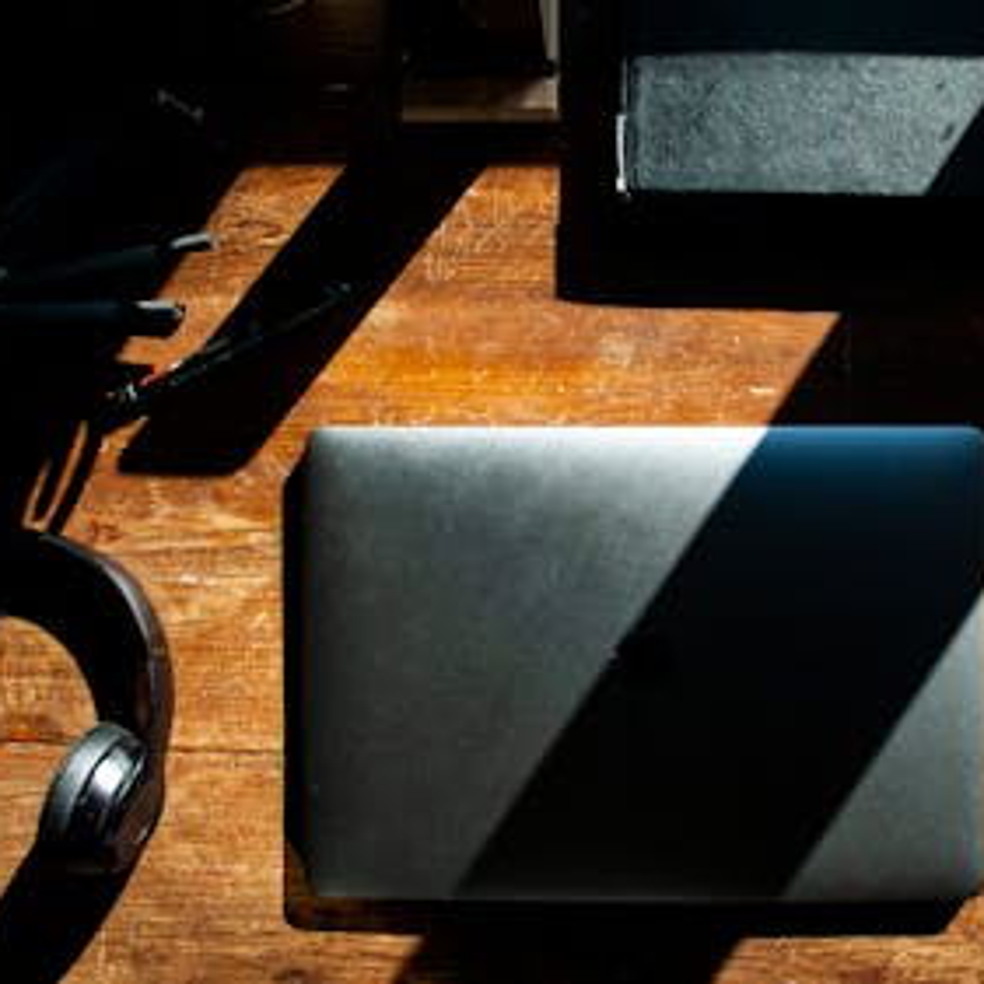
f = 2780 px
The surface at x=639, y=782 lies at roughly 128 centimeters from the camera.
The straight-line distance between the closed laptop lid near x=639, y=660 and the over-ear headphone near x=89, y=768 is 26 centimeters.
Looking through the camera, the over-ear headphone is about 127 centimeters away.
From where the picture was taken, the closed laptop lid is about 128 centimeters away.
